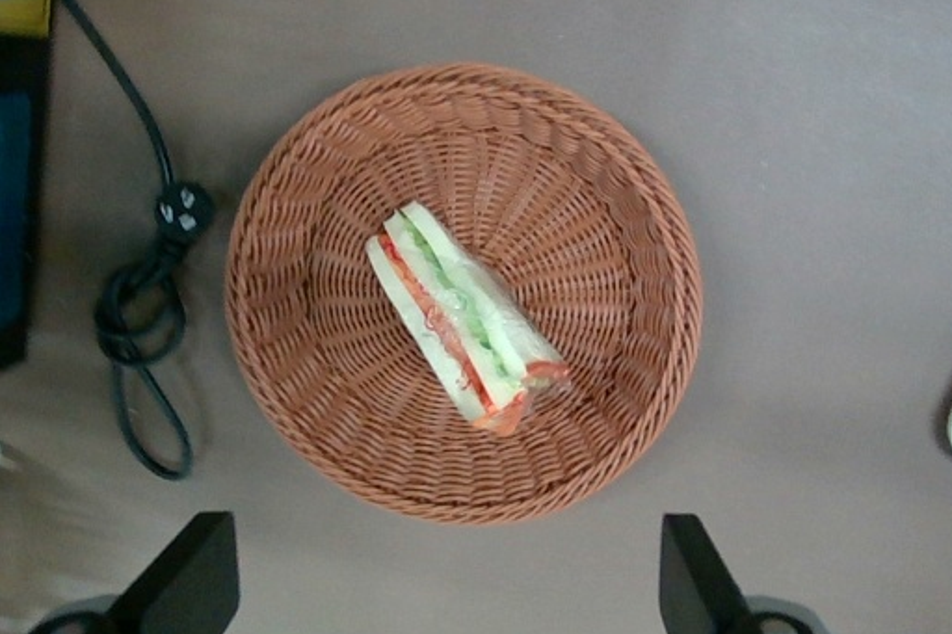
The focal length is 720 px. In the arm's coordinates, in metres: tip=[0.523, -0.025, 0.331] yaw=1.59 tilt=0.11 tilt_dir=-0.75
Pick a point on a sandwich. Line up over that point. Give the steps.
Sandwich: pixel (465, 315)
Where the gripper would land: (523, 256)
Offset right in the picture ~ -0.028 m
Offset up in the picture ~ -0.018 m
Picture right, in the arm's axes = (cos(yaw), sin(yaw)) = (cos(1.59), sin(1.59)) = (-0.019, 1.000)
Picture up, in the arm's axes = (-sin(yaw), cos(yaw)) = (-1.000, -0.019)
Move = offset right * picture right + offset up * picture up = -0.028 * (-0.019, 1.000) + (-0.018) * (-1.000, -0.019) = (0.019, -0.028) m
Target = tip + move = (0.523, -0.025) + (0.019, -0.028) = (0.542, -0.053) m
Length of the move = sqrt(0.019**2 + (-0.028)**2) = 0.034 m
Lined up before the move (within 0.02 m)? 0.034 >= 0.02, so no
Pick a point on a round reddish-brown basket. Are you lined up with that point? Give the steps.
Round reddish-brown basket: pixel (281, 376)
Where the gripper would land: (523, 256)
Offset right in the picture ~ -0.160 m
Offset up in the picture ~ -0.077 m
Picture right, in the arm's axes = (cos(yaw), sin(yaw)) = (cos(1.59), sin(1.59)) = (-0.019, 1.000)
Picture up, in the arm's axes = (-sin(yaw), cos(yaw)) = (-1.000, -0.019)
Move = offset right * picture right + offset up * picture up = -0.160 * (-0.019, 1.000) + (-0.077) * (-1.000, -0.019) = (0.080, -0.159) m
Target = tip + move = (0.523, -0.025) + (0.080, -0.159) = (0.603, -0.184) m
Length of the move = sqrt(0.080**2 + (-0.159)**2) = 0.178 m
Lined up (within 0.02 m)? 0.178 >= 0.02, so no
